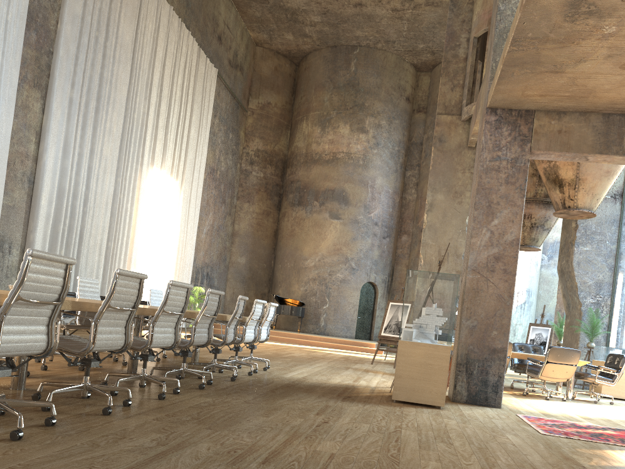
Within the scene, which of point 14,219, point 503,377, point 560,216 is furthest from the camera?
point 560,216

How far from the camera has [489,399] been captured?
22.4 feet

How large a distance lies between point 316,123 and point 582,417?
56.5 ft

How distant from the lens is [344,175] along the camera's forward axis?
71.0ft

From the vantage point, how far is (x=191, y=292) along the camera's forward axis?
18.5 m

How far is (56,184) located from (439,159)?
904cm

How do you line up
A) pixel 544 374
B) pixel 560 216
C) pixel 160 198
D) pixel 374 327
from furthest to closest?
pixel 374 327 → pixel 160 198 → pixel 560 216 → pixel 544 374

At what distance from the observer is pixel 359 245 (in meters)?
21.3

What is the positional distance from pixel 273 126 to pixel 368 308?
8.45 meters

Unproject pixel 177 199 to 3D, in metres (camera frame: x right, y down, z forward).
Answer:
(-4.03, -1.02, 16.69)

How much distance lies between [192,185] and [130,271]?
1402cm

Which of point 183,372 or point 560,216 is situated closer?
point 183,372

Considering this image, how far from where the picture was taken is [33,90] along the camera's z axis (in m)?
10.7

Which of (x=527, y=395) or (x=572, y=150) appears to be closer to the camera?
(x=572, y=150)

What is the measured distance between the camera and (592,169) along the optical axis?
36.3 ft

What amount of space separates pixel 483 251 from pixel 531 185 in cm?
926

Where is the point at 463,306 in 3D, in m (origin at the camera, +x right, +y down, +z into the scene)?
(1.96, 0.93, 7.09)

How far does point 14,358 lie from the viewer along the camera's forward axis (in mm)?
4262

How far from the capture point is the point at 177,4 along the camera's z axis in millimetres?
16322

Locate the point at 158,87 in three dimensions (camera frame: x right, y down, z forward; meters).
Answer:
(-4.04, -3.82, 15.14)

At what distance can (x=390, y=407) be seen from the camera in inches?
226

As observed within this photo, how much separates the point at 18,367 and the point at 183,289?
184 centimetres
